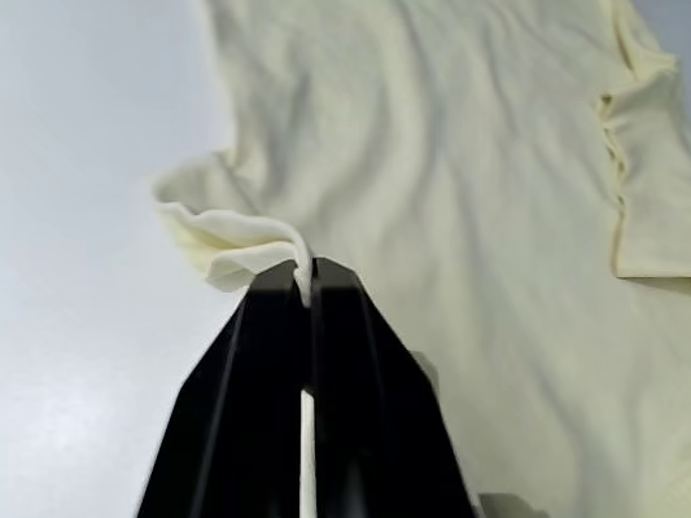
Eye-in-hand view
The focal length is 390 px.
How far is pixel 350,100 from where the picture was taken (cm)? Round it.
Roughly 22 centimeters.
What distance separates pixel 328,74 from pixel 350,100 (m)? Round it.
Estimated: 0.02 meters.
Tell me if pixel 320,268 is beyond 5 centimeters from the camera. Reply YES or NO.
YES
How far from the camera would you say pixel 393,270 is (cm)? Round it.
Around 19 centimeters.
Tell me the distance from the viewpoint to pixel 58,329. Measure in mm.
Estimated at 141 millimeters.
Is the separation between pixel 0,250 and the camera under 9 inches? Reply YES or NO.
YES
